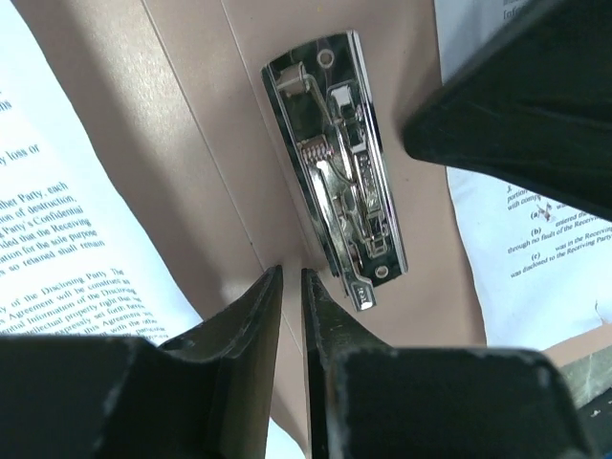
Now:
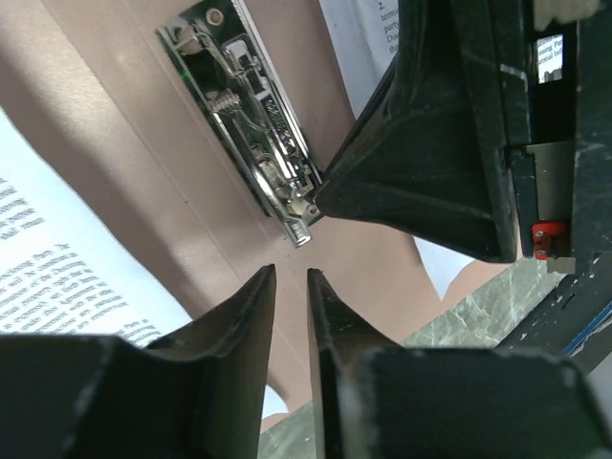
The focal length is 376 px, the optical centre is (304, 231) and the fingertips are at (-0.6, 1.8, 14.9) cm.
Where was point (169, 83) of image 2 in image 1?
[261, 122]
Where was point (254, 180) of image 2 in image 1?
[328, 232]
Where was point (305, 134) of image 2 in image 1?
[392, 194]
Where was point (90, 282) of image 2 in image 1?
[136, 309]
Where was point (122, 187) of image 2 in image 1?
[186, 216]
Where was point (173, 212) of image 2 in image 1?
[234, 251]
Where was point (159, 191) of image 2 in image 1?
[223, 226]
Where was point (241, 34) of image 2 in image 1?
[349, 81]
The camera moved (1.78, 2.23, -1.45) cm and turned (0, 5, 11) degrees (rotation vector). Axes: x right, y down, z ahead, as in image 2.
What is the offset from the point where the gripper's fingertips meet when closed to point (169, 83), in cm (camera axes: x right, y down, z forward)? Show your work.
In image 1: (261, 122)
Lens distortion: small
With the camera's turn undone = (261, 122) rotated by (0, -5, -11) degrees = (207, 134)
Shift in y = 134 − 83 = 51 px
Pixels from centre = 134 − 231 = -97 px
Depth = (focal length × move down − pixels from centre × move ahead) ÷ shift = (376 × 2.23 − (-97) × (-1.45)) ÷ 51 = (838.48 − 140.65) ÷ 51 = 697.83 ÷ 51 = 13.7 cm
Right of the camera = (x − centre x) × depth ÷ focal length = (169 − 304) × 13.7 ÷ 376 = -4.9 cm
Down from the camera = (y − centre y) × depth ÷ focal length = (83 − 231) × 13.7 ÷ 376 = -5.4 cm
Offset = (right, down, depth) − fingertips = (-4.9, -5.4, 13.7) − (-0.6, 1.8, 14.9) = (-4.3, -7.2, -1.2) cm
Between the fingers? no
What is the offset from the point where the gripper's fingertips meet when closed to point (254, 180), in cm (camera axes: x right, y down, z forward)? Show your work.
In image 1: (328, 232)
Lens distortion: small
With the camera's turn undone = (328, 232) rotated by (0, -5, -11) degrees = (295, 231)
Shift in y = 231 − 180 = 51 px
Pixels from centre = 231 − 231 = 0 px
Depth = (focal length × move down − pixels from centre × move ahead) ÷ shift = (376 × 2.23 − 0 × (-1.45)) ÷ 51 = (838.48 − 0) ÷ 51 = 838.48 ÷ 51 = 16.4 cm
Right of the camera = (x − centre x) × depth ÷ focal length = (254 − 304) × 16.4 ÷ 376 = -2.2 cm
Down from the camera = (y − centre y) × depth ÷ focal length = (180 − 231) × 16.4 ÷ 376 = -2.2 cm
Offset = (right, down, depth) − fingertips = (-2.2, -2.2, 16.4) − (-0.6, 1.8, 14.9) = (-1.6, -4.0, 1.5) cm
Between the fingers? no
